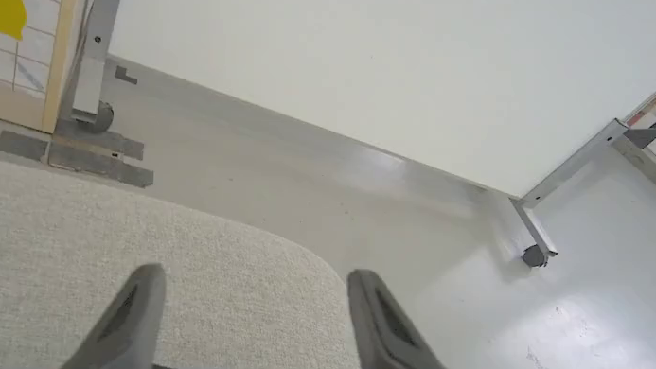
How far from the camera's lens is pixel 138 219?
0.270 meters

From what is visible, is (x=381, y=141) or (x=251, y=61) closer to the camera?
(x=251, y=61)

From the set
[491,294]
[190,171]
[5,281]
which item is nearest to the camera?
[5,281]

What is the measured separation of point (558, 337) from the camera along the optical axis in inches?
44.87

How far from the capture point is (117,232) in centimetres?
25.1

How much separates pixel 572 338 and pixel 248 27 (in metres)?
1.012

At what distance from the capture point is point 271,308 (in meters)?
0.281

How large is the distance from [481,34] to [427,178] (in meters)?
0.458

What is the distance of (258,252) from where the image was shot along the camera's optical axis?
31.9cm

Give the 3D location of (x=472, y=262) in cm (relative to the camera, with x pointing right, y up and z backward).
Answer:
(33.7, -18.8, -116.6)

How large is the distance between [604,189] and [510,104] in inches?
46.55

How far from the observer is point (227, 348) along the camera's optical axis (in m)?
0.237

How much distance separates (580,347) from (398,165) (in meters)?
0.609

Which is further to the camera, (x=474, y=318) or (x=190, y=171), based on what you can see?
(x=474, y=318)

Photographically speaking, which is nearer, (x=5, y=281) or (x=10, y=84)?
(x=5, y=281)

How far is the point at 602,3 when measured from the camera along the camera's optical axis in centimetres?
99.2

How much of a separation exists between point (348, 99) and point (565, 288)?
0.786 meters

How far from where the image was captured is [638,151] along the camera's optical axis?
8.854ft

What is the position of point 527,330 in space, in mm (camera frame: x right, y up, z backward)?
(438, -327, -1092)

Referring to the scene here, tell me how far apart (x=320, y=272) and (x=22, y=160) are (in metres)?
0.553

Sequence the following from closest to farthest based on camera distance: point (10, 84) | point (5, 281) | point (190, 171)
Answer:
point (5, 281) → point (10, 84) → point (190, 171)

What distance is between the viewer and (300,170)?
1.051 meters

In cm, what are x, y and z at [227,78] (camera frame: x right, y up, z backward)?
(-19.8, 21.1, -92.3)
